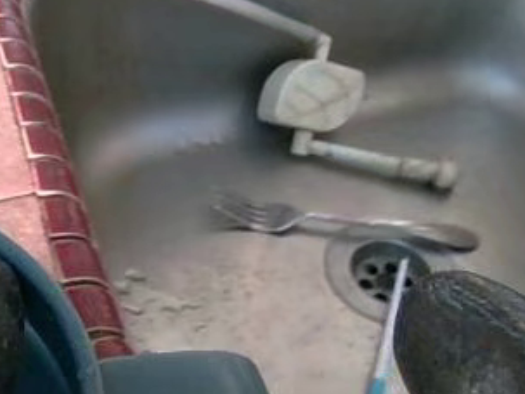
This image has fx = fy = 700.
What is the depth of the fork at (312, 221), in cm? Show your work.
True size ≈ 17.4 cm
Endpoints: (211, 206), (477, 246)
Apparent size = √((477 - 211)² + (246 - 206)²) = 269 px
Depth = focal length × true size / apparent size = 700 × 17.4 / 269 = 45.3 cm
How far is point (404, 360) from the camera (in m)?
0.102
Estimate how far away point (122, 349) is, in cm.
21.3
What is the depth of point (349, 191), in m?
0.474
